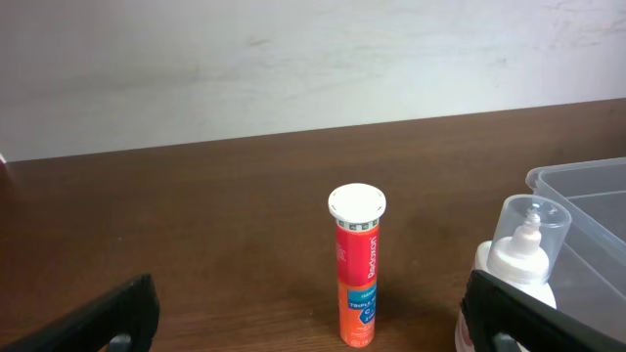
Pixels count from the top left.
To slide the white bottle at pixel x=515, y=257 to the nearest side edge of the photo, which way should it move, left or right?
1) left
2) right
2
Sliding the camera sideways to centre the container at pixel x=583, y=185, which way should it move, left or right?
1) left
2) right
2
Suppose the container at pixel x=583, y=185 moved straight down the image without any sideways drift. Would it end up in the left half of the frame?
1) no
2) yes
1
